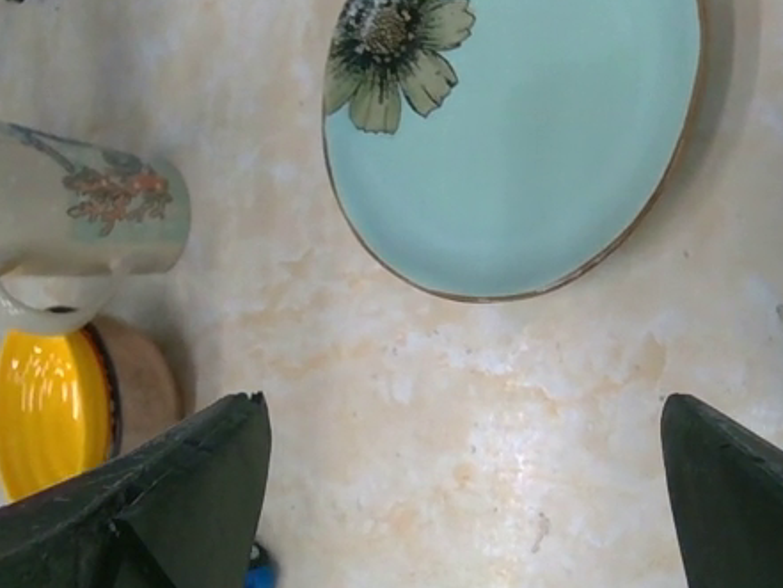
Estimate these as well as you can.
To come at the beige mug from its side facing the gripper, should you approach it from its right or left, in the camera's view?
a. left
b. right
Answer: b
If you guide a person sharing the camera's view toward the beige mug by clock directions, with 12 straight ahead, is it closer to 9 o'clock or 3 o'clock?
a. 3 o'clock
b. 9 o'clock
Answer: b
